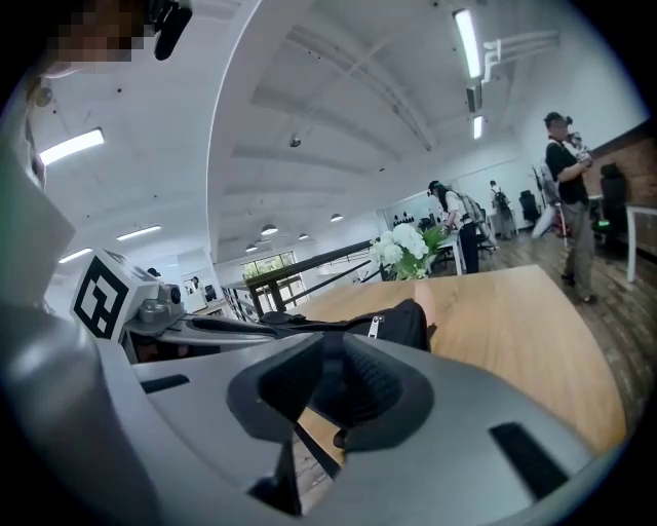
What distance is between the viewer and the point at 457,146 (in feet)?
10.651

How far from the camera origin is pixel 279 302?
103.4 cm

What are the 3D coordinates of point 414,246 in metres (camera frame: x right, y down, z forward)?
(0.184, -0.028, 0.316)

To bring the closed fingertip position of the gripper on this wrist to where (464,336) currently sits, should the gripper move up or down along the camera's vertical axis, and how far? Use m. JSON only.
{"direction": "down", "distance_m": 0.126}

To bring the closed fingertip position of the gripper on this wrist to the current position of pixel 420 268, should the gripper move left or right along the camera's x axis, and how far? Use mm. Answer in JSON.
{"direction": "right", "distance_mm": 221}

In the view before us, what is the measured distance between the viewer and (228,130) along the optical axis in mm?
838

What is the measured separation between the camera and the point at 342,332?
0.714ft

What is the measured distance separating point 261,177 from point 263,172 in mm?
225

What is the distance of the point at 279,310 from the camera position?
1.032 meters

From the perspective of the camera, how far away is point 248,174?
3399 millimetres

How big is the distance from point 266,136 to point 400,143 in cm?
358.7

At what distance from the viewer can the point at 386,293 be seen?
0.720 metres

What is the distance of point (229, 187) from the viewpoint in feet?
11.626

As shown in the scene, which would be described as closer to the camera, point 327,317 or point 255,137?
point 327,317

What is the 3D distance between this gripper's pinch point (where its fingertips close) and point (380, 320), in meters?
0.105

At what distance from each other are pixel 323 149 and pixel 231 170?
2.292 meters

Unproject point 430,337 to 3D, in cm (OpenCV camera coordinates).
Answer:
(25.0, 19.6, 32.3)

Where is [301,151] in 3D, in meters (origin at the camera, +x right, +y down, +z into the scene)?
(-0.697, -2.594, 3.279)

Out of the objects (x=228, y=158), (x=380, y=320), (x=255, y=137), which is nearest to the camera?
(x=380, y=320)

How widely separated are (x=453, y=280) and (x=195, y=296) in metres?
2.716

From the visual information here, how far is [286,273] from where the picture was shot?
1.083 metres

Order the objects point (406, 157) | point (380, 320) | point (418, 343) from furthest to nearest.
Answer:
1. point (406, 157)
2. point (380, 320)
3. point (418, 343)

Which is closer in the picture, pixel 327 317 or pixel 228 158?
pixel 327 317

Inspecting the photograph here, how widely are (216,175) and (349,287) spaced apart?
1692 millimetres

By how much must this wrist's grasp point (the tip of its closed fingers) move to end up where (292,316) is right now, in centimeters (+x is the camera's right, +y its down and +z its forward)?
(-9.6, 10.4, 29.3)

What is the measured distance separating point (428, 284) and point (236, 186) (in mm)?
4745

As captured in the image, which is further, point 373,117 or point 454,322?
point 373,117
